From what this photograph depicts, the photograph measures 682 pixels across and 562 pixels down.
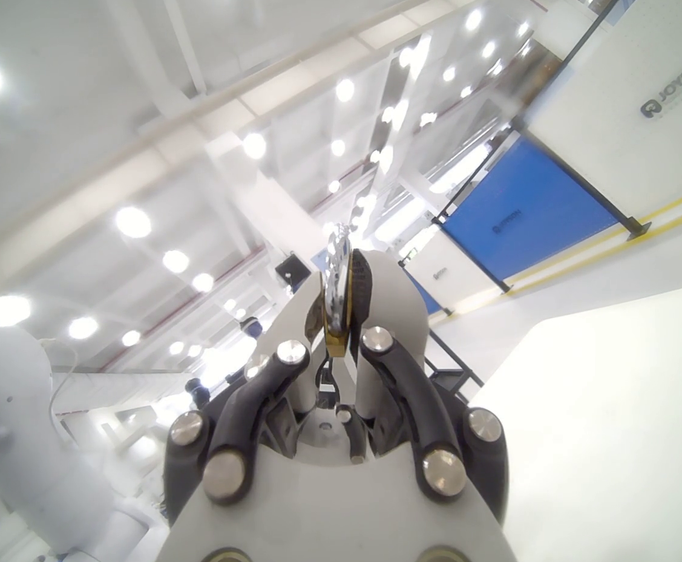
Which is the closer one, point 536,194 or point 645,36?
point 645,36

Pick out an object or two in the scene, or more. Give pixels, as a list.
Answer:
- silver shackle (338,249)

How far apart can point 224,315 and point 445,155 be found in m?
5.07

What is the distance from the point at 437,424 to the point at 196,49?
9.500 ft

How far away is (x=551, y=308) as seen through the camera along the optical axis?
213.6 centimetres

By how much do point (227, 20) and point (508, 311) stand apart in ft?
11.34

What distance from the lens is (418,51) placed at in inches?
128.26

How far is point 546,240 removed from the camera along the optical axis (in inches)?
97.17

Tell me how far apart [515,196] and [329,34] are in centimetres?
232.6

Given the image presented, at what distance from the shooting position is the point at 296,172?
3.86 metres

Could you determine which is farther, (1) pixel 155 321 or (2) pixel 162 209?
(1) pixel 155 321

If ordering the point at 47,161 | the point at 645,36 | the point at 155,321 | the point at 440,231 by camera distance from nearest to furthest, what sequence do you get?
the point at 645,36, the point at 47,161, the point at 440,231, the point at 155,321

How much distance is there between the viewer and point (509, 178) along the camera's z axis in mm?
2328

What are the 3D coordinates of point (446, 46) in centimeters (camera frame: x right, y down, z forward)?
(129.6, -287.7, 336.6)

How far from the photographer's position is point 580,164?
184.0cm

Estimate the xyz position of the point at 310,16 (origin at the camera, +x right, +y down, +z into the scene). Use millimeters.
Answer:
(-269, -2325, 2411)

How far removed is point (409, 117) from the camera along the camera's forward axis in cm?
406.3

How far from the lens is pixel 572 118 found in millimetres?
1693
